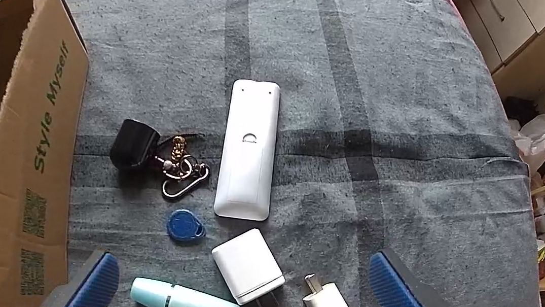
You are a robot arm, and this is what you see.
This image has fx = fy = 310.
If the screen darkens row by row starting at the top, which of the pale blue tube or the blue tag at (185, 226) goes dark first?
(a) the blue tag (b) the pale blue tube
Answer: a
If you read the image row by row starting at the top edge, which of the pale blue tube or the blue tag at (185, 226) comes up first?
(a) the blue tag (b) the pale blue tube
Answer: a
